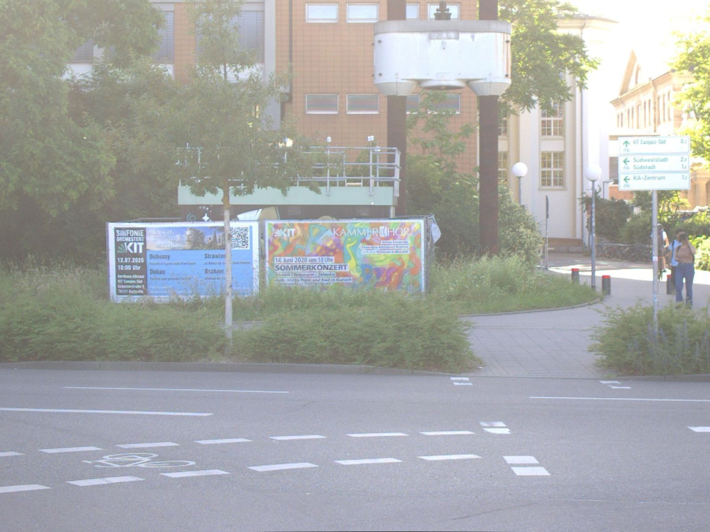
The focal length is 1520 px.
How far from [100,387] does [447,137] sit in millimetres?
31760

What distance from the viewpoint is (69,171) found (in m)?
34.8

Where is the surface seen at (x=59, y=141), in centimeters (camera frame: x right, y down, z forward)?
(-680, -285, 3508)

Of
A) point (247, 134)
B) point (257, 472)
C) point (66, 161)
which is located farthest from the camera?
point (66, 161)

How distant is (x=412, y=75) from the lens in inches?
1538

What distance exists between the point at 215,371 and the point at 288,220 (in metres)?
10.4

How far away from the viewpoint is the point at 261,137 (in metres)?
22.4

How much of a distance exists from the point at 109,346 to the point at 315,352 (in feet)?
10.6

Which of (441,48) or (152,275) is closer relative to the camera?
(152,275)

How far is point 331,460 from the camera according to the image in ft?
39.7

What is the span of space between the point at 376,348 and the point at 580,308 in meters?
11.3

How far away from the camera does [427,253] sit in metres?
32.6

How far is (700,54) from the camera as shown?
194ft

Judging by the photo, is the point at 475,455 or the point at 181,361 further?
the point at 181,361

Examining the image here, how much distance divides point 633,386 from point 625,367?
228 centimetres

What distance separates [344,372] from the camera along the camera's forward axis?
21.9 m

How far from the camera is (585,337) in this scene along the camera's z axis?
85.1 feet

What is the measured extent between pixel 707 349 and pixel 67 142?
61.4ft

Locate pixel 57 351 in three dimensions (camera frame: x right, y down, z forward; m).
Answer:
(-4.52, 1.30, 23.14)

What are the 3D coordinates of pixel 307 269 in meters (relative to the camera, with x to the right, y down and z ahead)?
(-1.01, 0.07, 32.35)

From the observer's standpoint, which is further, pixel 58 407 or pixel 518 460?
pixel 58 407

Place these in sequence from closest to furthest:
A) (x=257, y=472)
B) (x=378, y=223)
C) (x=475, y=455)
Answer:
(x=257, y=472) < (x=475, y=455) < (x=378, y=223)

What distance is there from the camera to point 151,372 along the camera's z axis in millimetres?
22101
